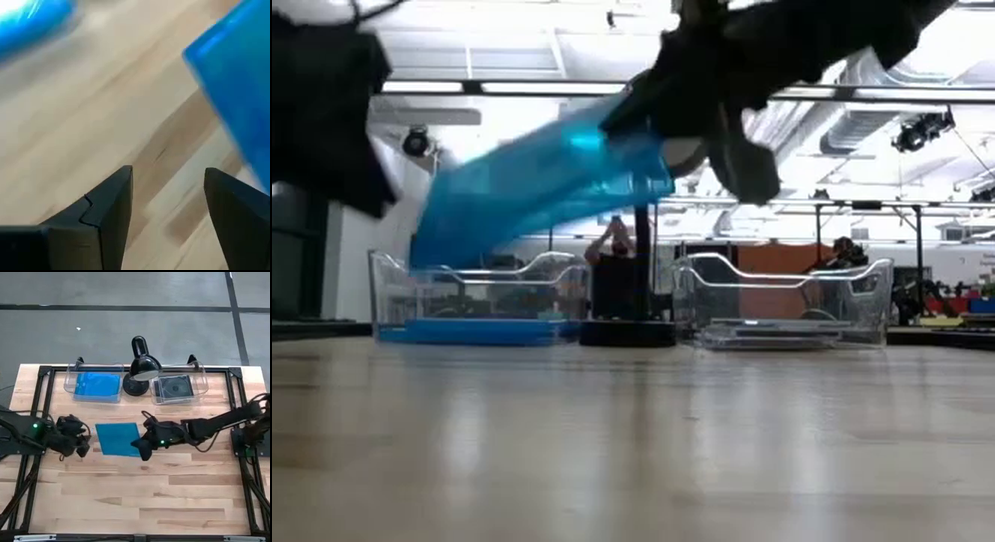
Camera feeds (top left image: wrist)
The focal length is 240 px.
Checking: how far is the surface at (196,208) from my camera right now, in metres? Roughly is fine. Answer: around 0.22 metres
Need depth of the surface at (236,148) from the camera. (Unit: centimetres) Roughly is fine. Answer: around 25 centimetres
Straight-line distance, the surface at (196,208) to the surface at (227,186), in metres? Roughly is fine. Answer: around 0.15 metres
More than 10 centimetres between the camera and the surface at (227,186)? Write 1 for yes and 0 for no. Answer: 0
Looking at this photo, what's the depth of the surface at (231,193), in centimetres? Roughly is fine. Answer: around 8 centimetres
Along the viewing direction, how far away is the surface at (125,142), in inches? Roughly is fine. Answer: around 9 inches
